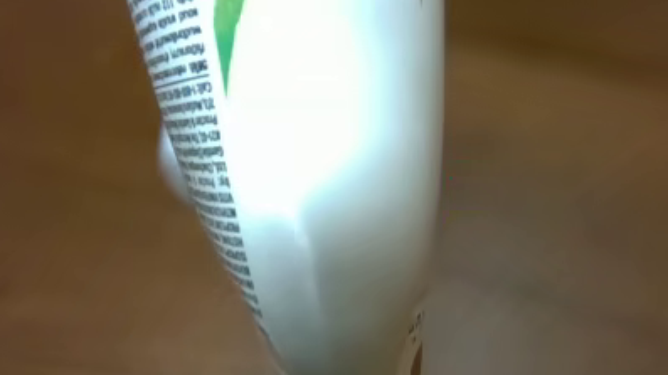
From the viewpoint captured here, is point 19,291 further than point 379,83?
Yes

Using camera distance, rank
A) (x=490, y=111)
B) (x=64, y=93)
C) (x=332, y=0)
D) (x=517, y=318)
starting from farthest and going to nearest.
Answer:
(x=64, y=93), (x=490, y=111), (x=517, y=318), (x=332, y=0)

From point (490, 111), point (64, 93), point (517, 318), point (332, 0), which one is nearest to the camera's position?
point (332, 0)

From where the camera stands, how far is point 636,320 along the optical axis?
0.982 feet

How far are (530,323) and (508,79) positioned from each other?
158 millimetres

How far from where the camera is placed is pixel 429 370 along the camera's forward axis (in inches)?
12.05

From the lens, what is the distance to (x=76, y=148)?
38.9 cm

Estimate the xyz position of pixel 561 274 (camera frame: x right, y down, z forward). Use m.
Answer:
(0.133, 0.051, 0.314)

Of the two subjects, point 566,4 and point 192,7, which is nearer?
point 192,7

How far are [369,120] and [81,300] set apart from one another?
33.6 centimetres

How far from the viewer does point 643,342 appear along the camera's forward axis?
0.968 ft

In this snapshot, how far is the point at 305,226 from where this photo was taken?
0.225ft

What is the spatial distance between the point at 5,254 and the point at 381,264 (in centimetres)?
37.6

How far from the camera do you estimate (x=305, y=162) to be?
0.222 ft

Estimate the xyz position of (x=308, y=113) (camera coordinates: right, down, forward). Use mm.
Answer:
(-3, -9, 67)

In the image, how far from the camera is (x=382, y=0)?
6.9 cm

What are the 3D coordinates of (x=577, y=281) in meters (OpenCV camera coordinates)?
(0.141, 0.055, 0.311)

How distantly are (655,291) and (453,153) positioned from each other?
5.55 inches

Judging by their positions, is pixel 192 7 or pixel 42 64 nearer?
pixel 192 7

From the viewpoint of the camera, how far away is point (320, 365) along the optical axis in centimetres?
7.1

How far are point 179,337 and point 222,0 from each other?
0.30 m

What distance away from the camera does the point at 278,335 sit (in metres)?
0.07
